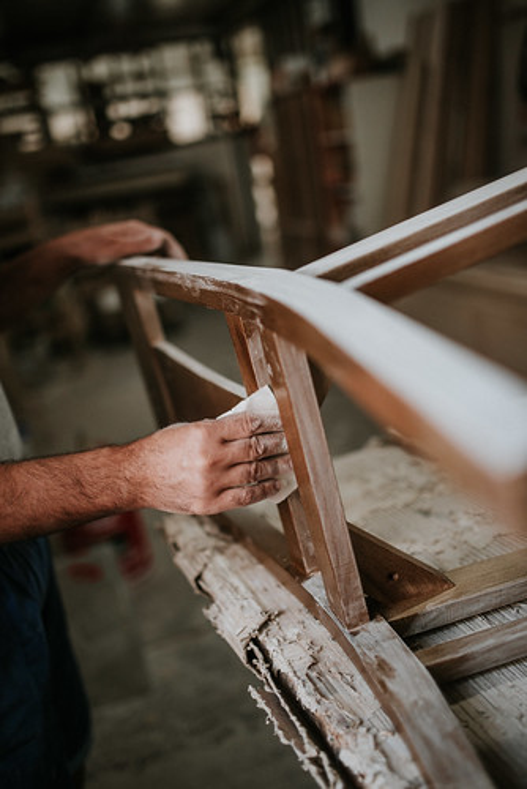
(1) Which one is less deep in the scene, the point at 513,231 or the point at 250,467? Reply in plain English.
Solution: The point at 513,231 is the nearer one.
(2) Does the folded sandpaper piece fall at a range of less than 13 inches from the camera?
Solution: no
(3) Say the depth of the point at 262,450. Reply in plain English.
Solution: 31.2 inches, roughly.
(4) What's the camera depth reading for the point at 261,638? Reply in plain English.
Solution: Approximately 33.5 inches.
(5) How far do you reckon the folded sandpaper piece at 265,409 is from the point at 513,231? Reply in plain English.
Solution: I'd say 9.9 inches.
